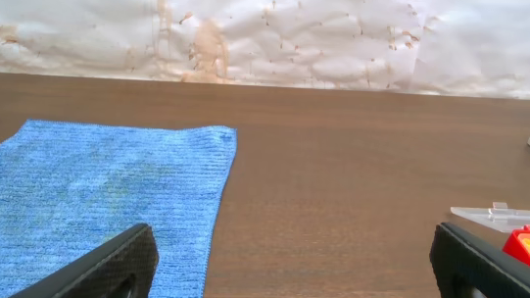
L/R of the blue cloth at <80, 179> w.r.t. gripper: Left
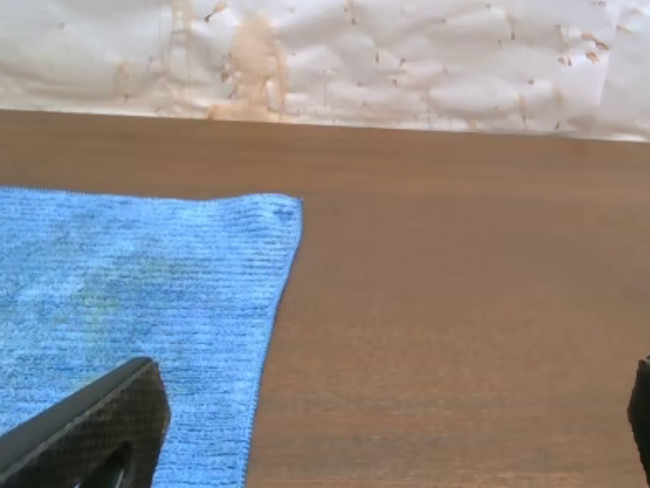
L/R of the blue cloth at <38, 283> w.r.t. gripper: Left
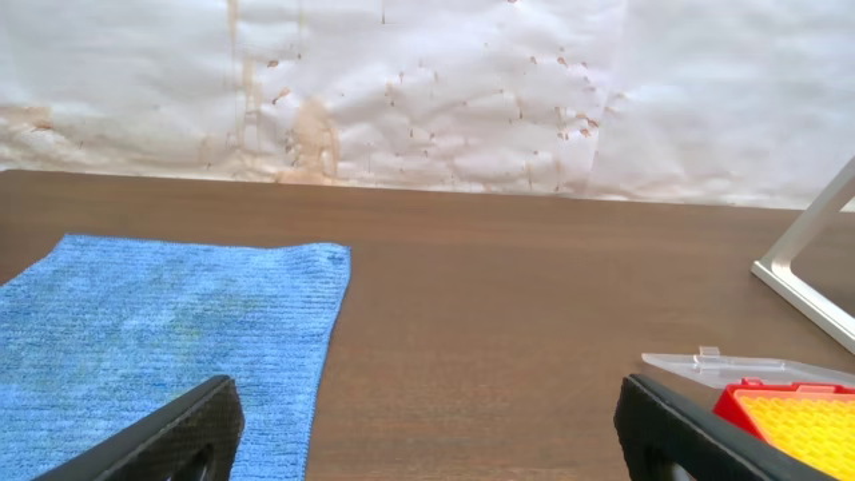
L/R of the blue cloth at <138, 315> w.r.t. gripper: Left
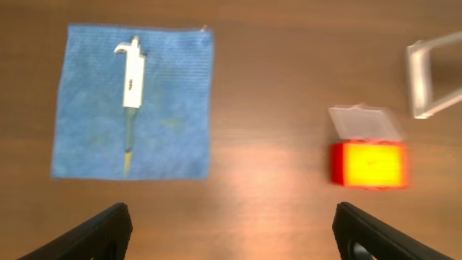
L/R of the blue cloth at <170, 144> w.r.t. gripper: Left
